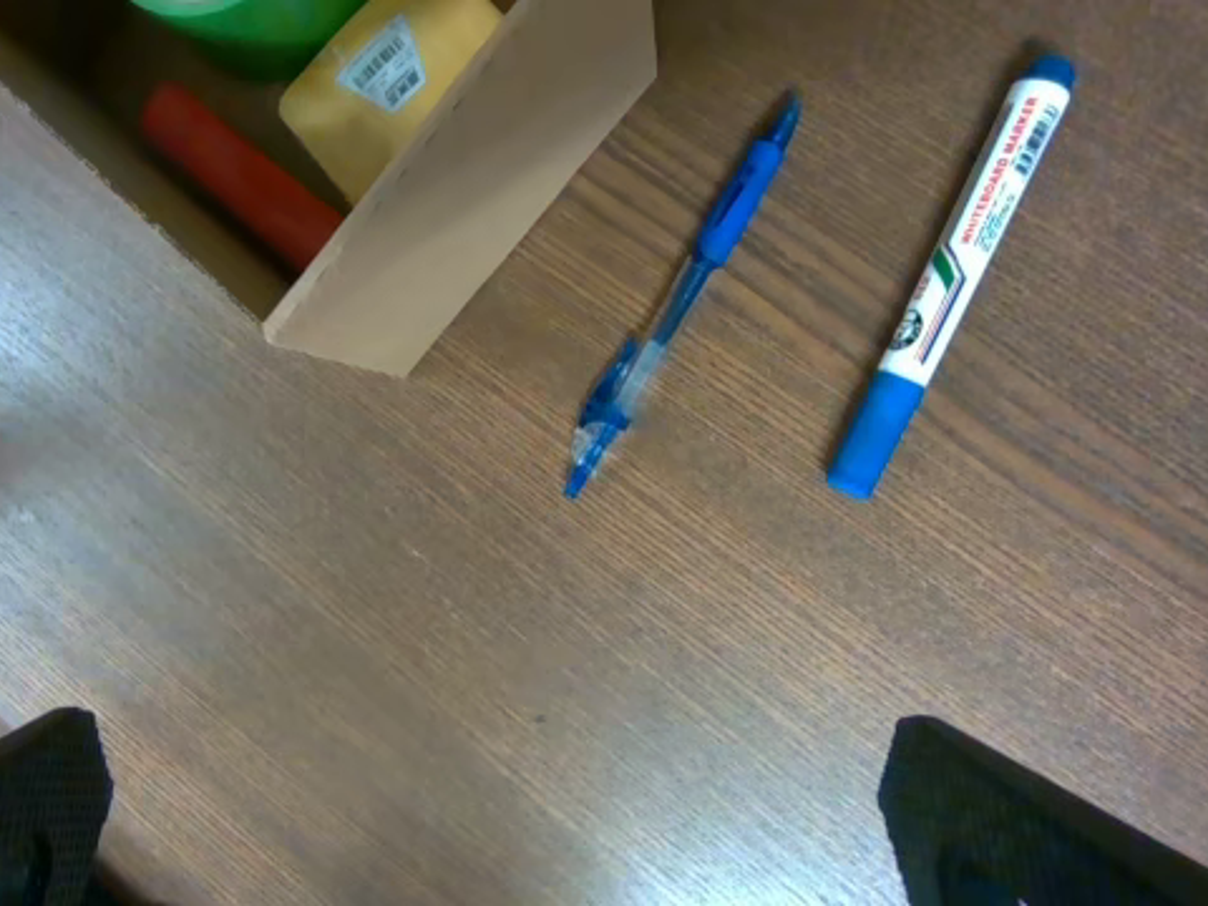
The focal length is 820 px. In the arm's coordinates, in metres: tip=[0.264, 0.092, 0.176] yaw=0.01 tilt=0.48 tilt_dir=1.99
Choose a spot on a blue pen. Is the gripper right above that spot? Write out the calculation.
Blue pen: pixel (615, 401)
Going straight down, the gripper lands at: (614, 559)
Gap right in the image ~ 0.002 m
Gap up in the image ~ 0.053 m
Image right, in the arm's axes = (cos(yaw), sin(yaw)) = (cos(0.01), sin(0.01)) = (1.000, 0.010)
Image up, in the arm's axes = (-sin(yaw), cos(yaw)) = (-0.010, 1.000)
Move = gap right * image right + gap up * image up = 0.002 * (1.000, 0.010) + 0.053 * (-0.010, 1.000) = (0.001, 0.053) m
New position = tip + move = (0.264, 0.092) + (0.001, 0.053) = (0.265, 0.145) m
Distance to move = sqrt(0.001**2 + 0.053**2) = 0.053 m
Lined up (within 0.02 m)? 0.053 >= 0.02, so no
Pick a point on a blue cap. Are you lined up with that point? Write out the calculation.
Blue cap: pixel (894, 393)
Going straight down, the gripper lands at: (614, 559)
Gap right in the image ~ 0.086 m
Gap up in the image ~ 0.054 m
Image right, in the arm's axes = (cos(yaw), sin(yaw)) = (cos(0.01), sin(0.01)) = (1.000, 0.010)
Image up, in the arm's axes = (-sin(yaw), cos(yaw)) = (-0.010, 1.000)
Move = gap right * image right + gap up * image up = 0.086 * (1.000, 0.010) + 0.054 * (-0.010, 1.000) = (0.085, 0.055) m
New position = tip + move = (0.264, 0.092) + (0.085, 0.055) = (0.349, 0.147) m
Distance to move = sqrt(0.085**2 + 0.055**2) = 0.101 m
Lined up (within 0.02 m)? 0.101 >= 0.02, so no
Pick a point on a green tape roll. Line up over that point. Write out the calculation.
Green tape roll: pixel (262, 36)
Going straight down, the gripper lands at: (614, 559)
Gap right in the image ~ -0.112 m
Gap up in the image ~ 0.174 m
Image right, in the arm's axes = (cos(yaw), sin(yaw)) = (cos(0.01), sin(0.01)) = (1.000, 0.010)
Image up, in the arm's axes = (-sin(yaw), cos(yaw)) = (-0.010, 1.000)
Move = gap right * image right + gap up * image up = -0.112 * (1.000, 0.010) + 0.174 * (-0.010, 1.000) = (-0.114, 0.173) m
New position = tip + move = (0.264, 0.092) + (-0.114, 0.173) = (0.150, 0.265) m
Distance to move = sqrt((-0.114)**2 + 0.173**2) = 0.207 m
Lined up to begin with (within 0.02 m)? 0.207 >= 0.02, so no
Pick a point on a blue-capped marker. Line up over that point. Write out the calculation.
Blue-capped marker: pixel (1040, 96)
Going straight down, the gripper lands at: (614, 559)
Gap right in the image ~ 0.124 m
Gap up in the image ~ 0.139 m
Image right, in the arm's axes = (cos(yaw), sin(yaw)) = (cos(0.01), sin(0.01)) = (1.000, 0.010)
Image up, in the arm's axes = (-sin(yaw), cos(yaw)) = (-0.010, 1.000)
Move = gap right * image right + gap up * image up = 0.124 * (1.000, 0.010) + 0.139 * (-0.010, 1.000) = (0.123, 0.140) m
New position = tip + move = (0.264, 0.092) + (0.123, 0.140) = (0.387, 0.232) m
Distance to move = sqrt(0.123**2 + 0.140**2) = 0.186 m
Lined up to begin with (within 0.02 m)? 0.186 >= 0.02, so no
